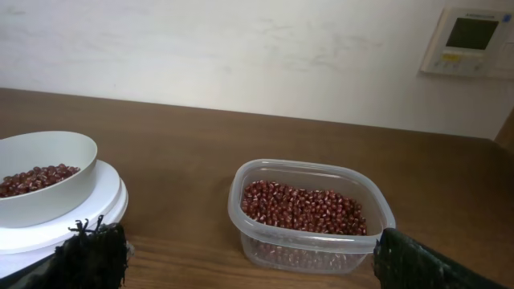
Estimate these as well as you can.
jaw tips to the round white bowl at (x=43, y=148) forward along the gripper's axis - 20.0 cm.
the round white bowl at (x=43, y=148) left or right of hand - Left.
